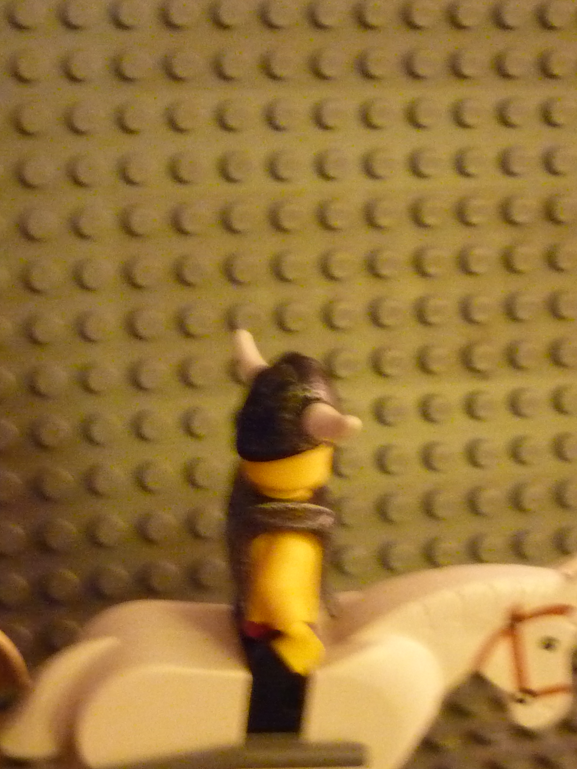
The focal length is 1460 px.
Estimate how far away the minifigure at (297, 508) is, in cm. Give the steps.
Endpoints: (297, 352), (282, 734)
Physical size: about 4.8 cm
Size in the image = sqrt((297 - 282)^2 + (734 - 352)^2) = 382 px
Depth = focal length * physical size / size in the image = 1460 * 4.8 / 382 = 18.3 cm
